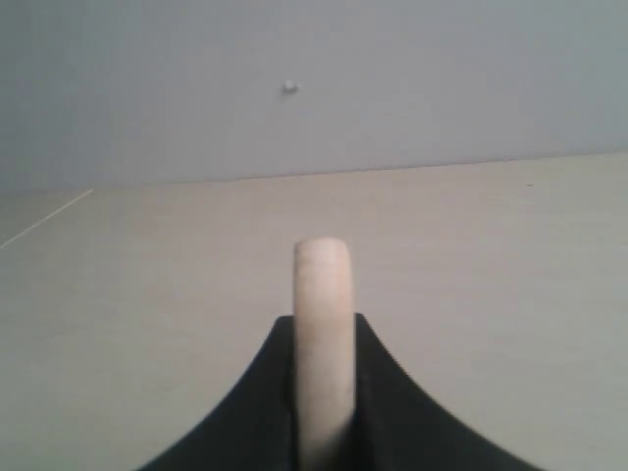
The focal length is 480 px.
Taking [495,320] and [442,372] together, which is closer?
[442,372]

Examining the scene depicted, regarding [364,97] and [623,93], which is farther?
[364,97]

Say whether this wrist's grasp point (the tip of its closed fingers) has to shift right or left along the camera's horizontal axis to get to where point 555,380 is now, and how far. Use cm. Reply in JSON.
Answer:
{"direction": "right", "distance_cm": 14.2}

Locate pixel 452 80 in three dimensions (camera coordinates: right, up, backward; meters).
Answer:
(0.152, 0.147, -0.525)

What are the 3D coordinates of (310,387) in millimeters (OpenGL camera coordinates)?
(0, -30, -86)

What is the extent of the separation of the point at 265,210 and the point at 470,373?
370 millimetres

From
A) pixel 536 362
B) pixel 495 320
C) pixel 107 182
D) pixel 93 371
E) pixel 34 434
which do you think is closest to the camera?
pixel 536 362

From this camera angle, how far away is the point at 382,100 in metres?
0.576

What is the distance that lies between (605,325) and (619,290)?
0.035 meters

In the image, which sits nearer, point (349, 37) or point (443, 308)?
point (443, 308)

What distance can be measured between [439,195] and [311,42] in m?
0.237

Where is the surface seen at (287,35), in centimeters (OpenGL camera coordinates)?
(-2.9, 21.9, -58.8)

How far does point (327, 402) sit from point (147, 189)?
81.6 cm

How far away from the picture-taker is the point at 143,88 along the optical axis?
747 millimetres

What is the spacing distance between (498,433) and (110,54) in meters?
0.723

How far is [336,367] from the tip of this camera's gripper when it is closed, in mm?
35

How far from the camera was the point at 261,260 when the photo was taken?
20.33 inches

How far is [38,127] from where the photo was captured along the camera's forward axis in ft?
3.054

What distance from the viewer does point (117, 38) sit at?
0.718m

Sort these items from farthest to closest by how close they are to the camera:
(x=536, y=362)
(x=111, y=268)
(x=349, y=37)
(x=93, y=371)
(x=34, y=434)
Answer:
1. (x=111, y=268)
2. (x=349, y=37)
3. (x=93, y=371)
4. (x=34, y=434)
5. (x=536, y=362)

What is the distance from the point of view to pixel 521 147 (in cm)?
53.0

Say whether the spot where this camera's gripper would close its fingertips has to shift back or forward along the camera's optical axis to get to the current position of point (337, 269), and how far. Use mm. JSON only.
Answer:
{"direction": "back", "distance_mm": 29}

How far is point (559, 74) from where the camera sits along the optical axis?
1.556ft

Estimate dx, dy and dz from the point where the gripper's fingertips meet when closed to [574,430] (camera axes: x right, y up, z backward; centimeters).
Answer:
(13.7, -8.0, -13.8)

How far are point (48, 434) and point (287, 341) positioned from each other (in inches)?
14.37

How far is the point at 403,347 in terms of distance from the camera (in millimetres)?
347

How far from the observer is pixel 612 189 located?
434mm
